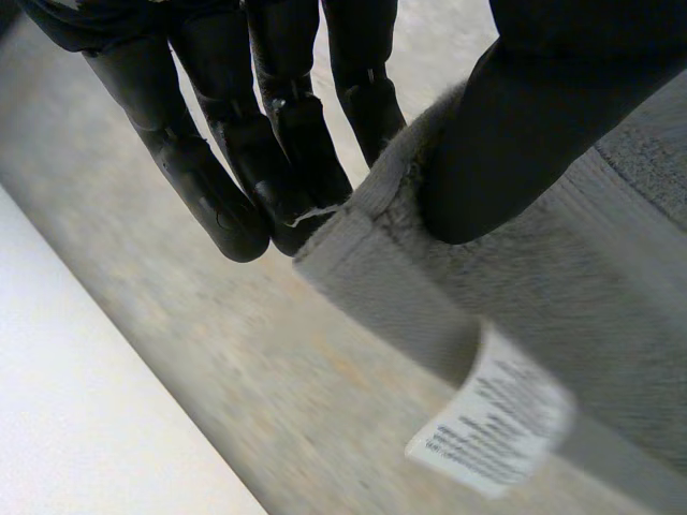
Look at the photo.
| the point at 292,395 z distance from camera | 55.6cm |
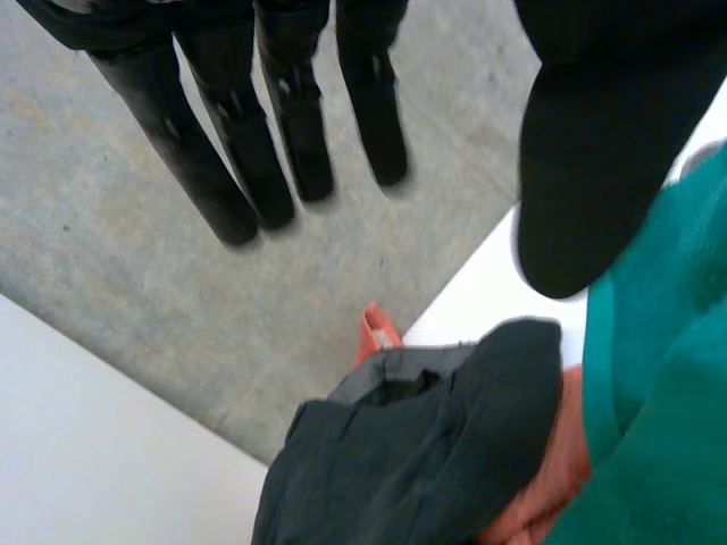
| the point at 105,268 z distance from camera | 59.2cm |
